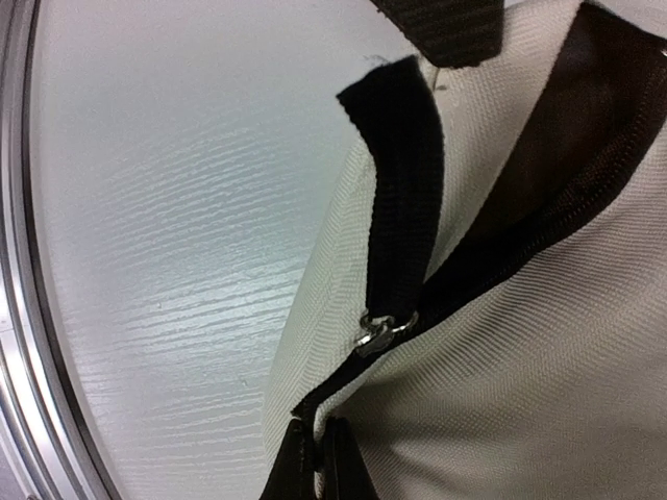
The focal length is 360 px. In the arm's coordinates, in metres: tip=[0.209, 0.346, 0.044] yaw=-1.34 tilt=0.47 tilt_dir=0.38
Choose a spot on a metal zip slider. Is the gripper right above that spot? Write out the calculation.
Metal zip slider: at (379, 331)
Where the gripper would land: (333, 430)
Offset right in the picture ≈ 0.013 m
Offset up in the picture ≈ 0.029 m
Picture right, in the arm's axes = (cos(yaw), sin(yaw)) = (cos(-1.34), sin(-1.34)) = (0.229, -0.973)
Picture up, in the arm's axes = (-sin(yaw), cos(yaw)) = (0.973, 0.229)
Move = offset right * picture right + offset up * picture up = 0.013 * (0.229, -0.973) + 0.029 * (0.973, 0.229) = (0.031, -0.006) m
New position = tip + move = (0.209, 0.346) + (0.031, -0.006) = (0.240, 0.340) m
Length of the move = sqrt(0.031^2 + (-0.006)^2) = 0.032 m
Lined up (within 0.02 m)? 0.032 >= 0.02, so no
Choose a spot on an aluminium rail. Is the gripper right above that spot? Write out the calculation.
Aluminium rail: at (16, 313)
Where the gripper would land: (333, 430)
Offset right in the picture ≈ -0.183 m
Offset up in the picture ≈ 0.018 m
Picture right, in the arm's axes = (cos(yaw), sin(yaw)) = (cos(-1.34), sin(-1.34)) = (0.229, -0.973)
Picture up, in the arm's axes = (-sin(yaw), cos(yaw)) = (0.973, 0.229)
Move = offset right * picture right + offset up * picture up = -0.183 * (0.229, -0.973) + 0.018 * (0.973, 0.229) = (-0.024, 0.182) m
New position = tip + move = (0.209, 0.346) + (-0.024, 0.182) = (0.185, 0.528) m
Length of the move = sqrt((-0.024)^2 + 0.182^2) = 0.184 m
Lined up (within 0.02 m)? 0.184 >= 0.02, so no
